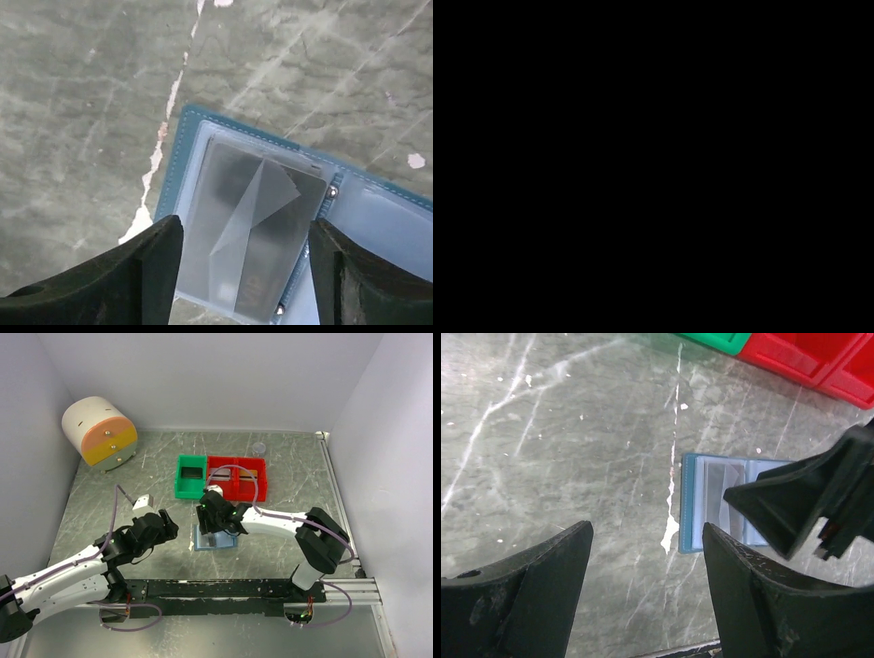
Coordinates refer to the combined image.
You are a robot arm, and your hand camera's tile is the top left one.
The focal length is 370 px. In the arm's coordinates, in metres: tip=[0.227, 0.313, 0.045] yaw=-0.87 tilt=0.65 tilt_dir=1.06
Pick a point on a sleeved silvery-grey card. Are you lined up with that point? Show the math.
Sleeved silvery-grey card: at (252, 212)
Going straight down, the gripper lands at: (266, 201)
Error right in the image ≈ -0.007 m
Error up in the image ≈ -0.007 m
Image right, in the arm's axes = (cos(yaw), sin(yaw)) = (cos(-0.87), sin(-0.87)) = (0.645, -0.764)
Image up, in the arm's axes = (-sin(yaw), cos(yaw)) = (0.764, 0.645)
Move = error right × image right + error up × image up = -0.007 × (0.645, -0.764) + (-0.007) × (0.764, 0.645) = (-0.010, 0.001) m
Target = tip + move = (0.227, 0.313) + (-0.010, 0.001) = (0.217, 0.314) m
Distance to move = √((-0.010)² + 0.001²) = 0.010 m
Lined up (within 0.02 m)? 0.010 < 0.02, so yes
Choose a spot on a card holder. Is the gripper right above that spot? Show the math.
Card holder: at (411, 225)
Going straight down, the gripper lands at: (266, 201)
Error right in the image ≈ 0.066 m
Error up in the image ≈ -0.009 m
Image right, in the arm's axes = (cos(yaw), sin(yaw)) = (cos(-0.87), sin(-0.87)) = (0.645, -0.764)
Image up, in the arm's axes = (-sin(yaw), cos(yaw)) = (0.764, 0.645)
Move = error right × image right + error up × image up = 0.066 × (0.645, -0.764) + (-0.009) × (0.764, 0.645) = (0.036, -0.056) m
Target = tip + move = (0.227, 0.313) + (0.036, -0.056) = (0.263, 0.257) m
Distance to move = √(0.036² + (-0.056)²) = 0.067 m
Lined up (within 0.02 m)? 0.067 ≥ 0.02, so no
